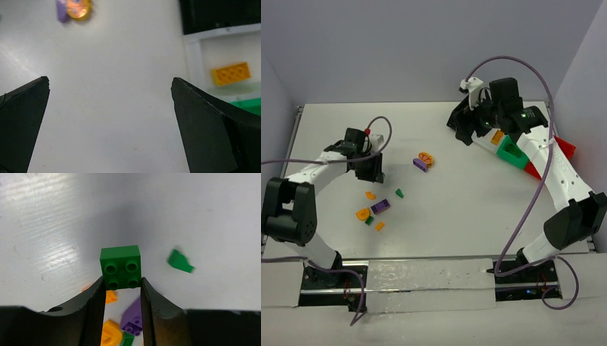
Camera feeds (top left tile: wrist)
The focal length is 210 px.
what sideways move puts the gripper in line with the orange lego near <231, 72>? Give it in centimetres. 21.9 cm to the right
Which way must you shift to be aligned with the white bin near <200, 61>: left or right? right
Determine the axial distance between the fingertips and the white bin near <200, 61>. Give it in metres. 0.151 m
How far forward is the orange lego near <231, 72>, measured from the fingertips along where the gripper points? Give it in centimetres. 15.1 cm
